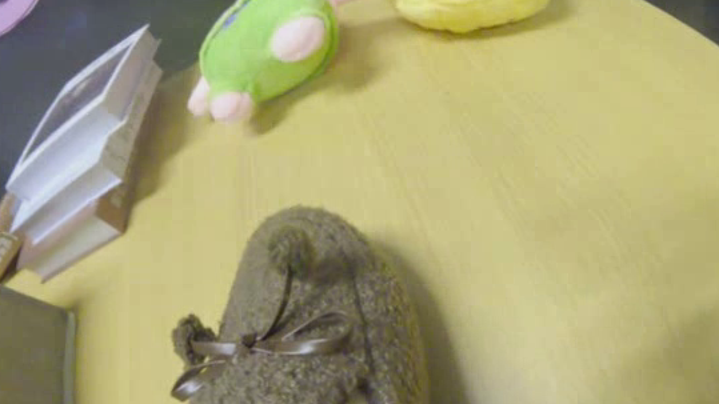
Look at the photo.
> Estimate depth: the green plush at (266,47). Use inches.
Roughly 14.0 in.
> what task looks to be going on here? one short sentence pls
The camera seems to be moving over a table of soft items and books, maybe to pick up the brown fuzzy one.
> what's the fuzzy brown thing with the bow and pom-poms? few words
Looks like a knitted slipper or soft shoe
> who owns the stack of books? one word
Unknown
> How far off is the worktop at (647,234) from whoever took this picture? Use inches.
Roughly 8.6 in.
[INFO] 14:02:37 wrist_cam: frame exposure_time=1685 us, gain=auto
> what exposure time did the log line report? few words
1685 us
